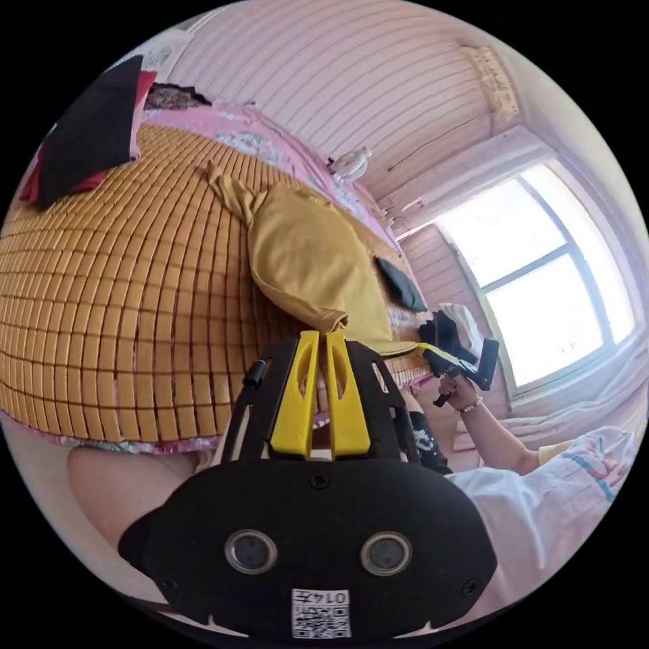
> depth check: the spot at pixel (334, 166) vs the spot at pixel (203, 185), which is farther
Format: JSON
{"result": "spot at pixel (334, 166)"}
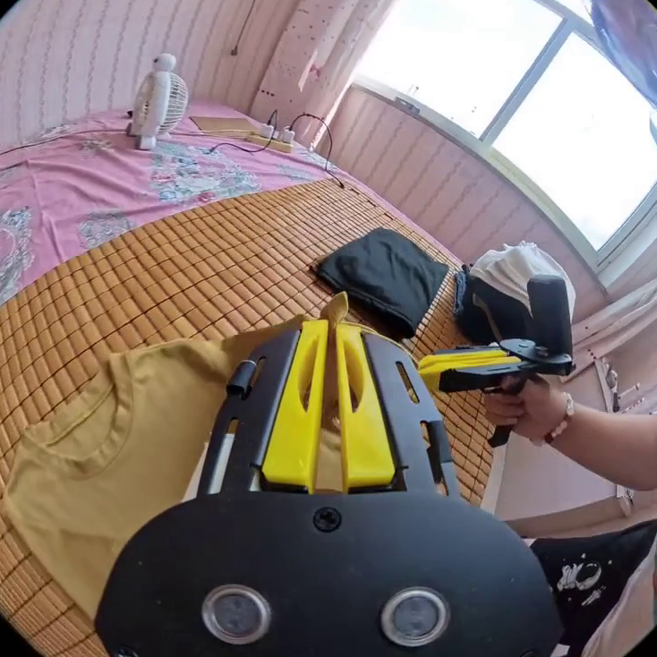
> depth check: the spot at pixel (397, 414) vs the spot at pixel (411, 292), which is farther
Format: JSON
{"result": "spot at pixel (411, 292)"}
